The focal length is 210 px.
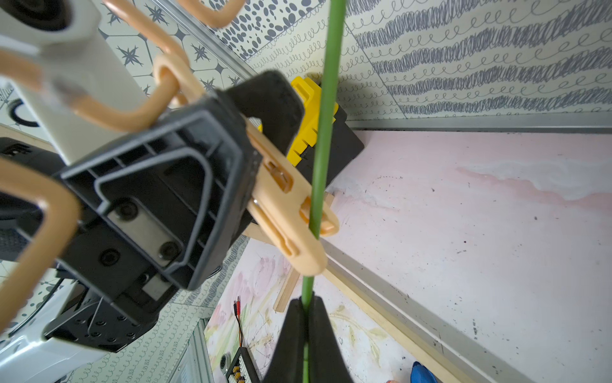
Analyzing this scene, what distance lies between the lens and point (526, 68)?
0.859ft

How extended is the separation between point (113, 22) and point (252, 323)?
2.372 feet

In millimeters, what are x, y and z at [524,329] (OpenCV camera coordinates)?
(236, 141, 228)

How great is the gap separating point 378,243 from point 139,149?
383mm

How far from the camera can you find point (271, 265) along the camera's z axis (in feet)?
1.888

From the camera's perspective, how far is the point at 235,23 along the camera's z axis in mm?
481

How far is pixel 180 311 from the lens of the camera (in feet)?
2.250

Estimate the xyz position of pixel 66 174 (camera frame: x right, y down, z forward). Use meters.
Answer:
(-0.082, -0.004, 0.074)

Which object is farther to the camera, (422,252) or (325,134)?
(422,252)

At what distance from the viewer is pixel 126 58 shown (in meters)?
0.499

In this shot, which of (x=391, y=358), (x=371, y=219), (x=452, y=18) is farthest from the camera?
(x=371, y=219)

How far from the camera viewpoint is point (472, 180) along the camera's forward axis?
12.52 inches

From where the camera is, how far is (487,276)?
265mm

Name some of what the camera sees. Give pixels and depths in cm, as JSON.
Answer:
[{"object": "clothespin", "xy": [291, 212], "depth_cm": 6.9}]

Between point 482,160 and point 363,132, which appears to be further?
point 363,132

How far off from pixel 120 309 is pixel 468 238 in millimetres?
367

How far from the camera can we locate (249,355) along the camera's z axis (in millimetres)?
495

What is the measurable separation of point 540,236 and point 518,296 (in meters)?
0.070
